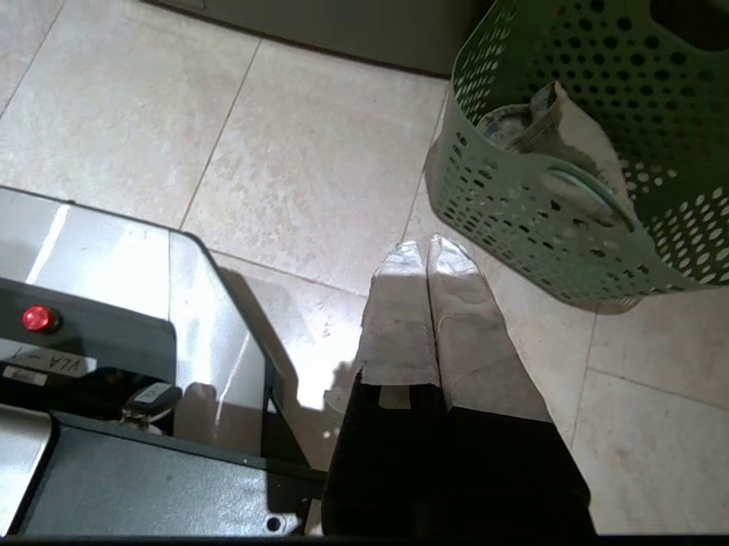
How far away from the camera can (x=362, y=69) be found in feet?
2.849

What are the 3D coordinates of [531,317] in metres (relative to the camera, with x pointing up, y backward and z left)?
(-0.072, -0.784, -0.271)

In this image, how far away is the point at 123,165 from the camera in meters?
0.809

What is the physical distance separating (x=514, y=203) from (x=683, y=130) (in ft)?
0.942

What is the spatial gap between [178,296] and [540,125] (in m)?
0.516

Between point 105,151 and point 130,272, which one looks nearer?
point 130,272

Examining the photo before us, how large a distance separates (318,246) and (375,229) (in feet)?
0.317

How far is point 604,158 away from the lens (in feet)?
2.308

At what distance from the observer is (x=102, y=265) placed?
0.506 meters

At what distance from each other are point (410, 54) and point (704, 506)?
86.3 centimetres

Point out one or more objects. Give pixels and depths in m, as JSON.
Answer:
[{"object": "basket", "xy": [626, 152], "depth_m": 0.746}]

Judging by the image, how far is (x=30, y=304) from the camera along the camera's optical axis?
500 millimetres

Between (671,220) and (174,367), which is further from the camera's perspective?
(671,220)

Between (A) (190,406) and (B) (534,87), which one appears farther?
(B) (534,87)

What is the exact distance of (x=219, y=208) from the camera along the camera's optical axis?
800mm

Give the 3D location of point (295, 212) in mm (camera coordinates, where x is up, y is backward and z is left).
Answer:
(99, -804, 112)

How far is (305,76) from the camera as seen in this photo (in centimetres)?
86.0

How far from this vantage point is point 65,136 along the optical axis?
0.817 meters
